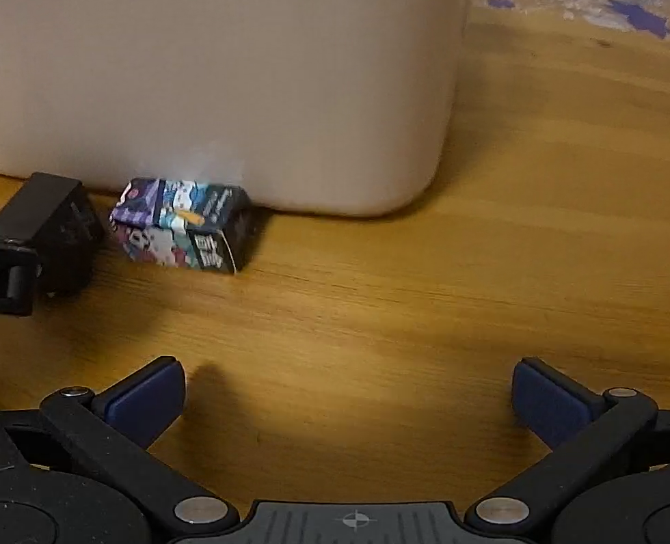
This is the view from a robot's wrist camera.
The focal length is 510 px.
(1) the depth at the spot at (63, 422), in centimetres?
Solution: 7.9
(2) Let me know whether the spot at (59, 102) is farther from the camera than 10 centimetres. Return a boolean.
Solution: True
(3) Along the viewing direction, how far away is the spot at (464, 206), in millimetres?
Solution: 214
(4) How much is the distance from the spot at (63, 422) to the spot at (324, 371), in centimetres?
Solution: 10.0
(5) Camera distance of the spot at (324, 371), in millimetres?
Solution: 169
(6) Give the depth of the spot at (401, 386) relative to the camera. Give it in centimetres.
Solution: 16.3
